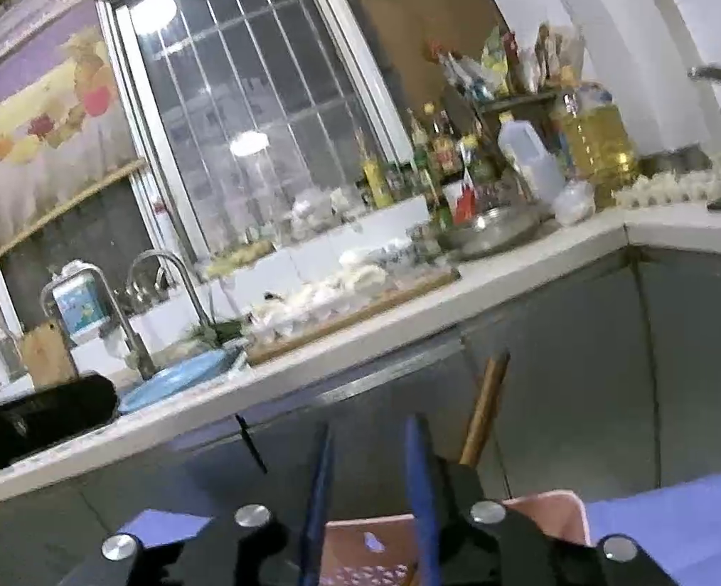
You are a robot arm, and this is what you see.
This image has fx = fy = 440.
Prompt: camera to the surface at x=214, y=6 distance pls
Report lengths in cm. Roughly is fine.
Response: 128 cm

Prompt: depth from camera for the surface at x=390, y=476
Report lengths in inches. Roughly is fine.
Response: 28 in

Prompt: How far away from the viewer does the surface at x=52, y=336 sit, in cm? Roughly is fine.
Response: 110 cm

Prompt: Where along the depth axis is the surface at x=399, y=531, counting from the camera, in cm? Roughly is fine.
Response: 22 cm

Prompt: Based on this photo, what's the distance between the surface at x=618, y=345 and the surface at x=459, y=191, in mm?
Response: 603 mm

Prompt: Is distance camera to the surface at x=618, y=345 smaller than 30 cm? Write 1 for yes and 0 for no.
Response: 0

